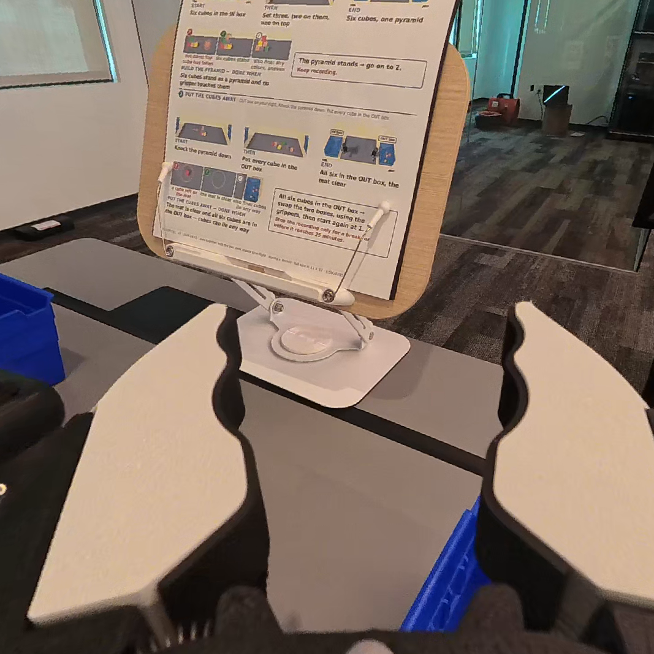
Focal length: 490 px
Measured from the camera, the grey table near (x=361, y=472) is 44.3 cm away.
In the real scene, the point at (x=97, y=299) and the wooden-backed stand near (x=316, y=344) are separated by 34.7 cm, point to point.
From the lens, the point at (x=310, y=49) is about 43.8 cm away.
